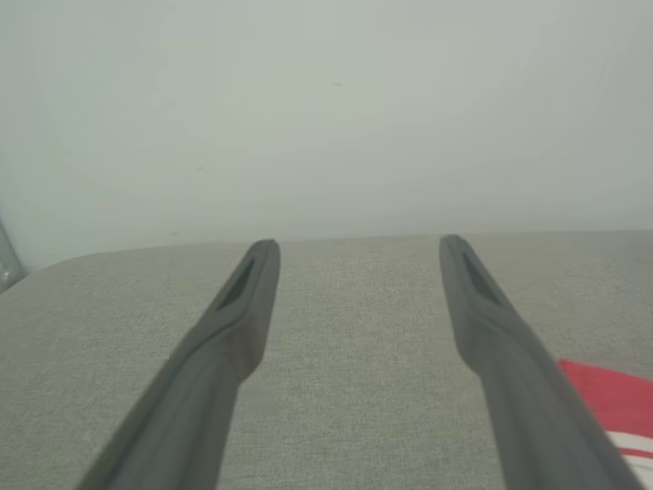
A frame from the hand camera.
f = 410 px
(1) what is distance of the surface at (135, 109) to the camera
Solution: 60 centimetres or so.
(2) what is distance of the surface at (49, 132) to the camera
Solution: 63 centimetres or so.
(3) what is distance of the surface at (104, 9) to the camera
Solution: 54 centimetres or so.
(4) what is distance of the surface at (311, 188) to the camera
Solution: 65 centimetres or so.
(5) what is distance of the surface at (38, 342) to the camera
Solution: 38 centimetres or so.
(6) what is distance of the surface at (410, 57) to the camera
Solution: 54 centimetres or so.
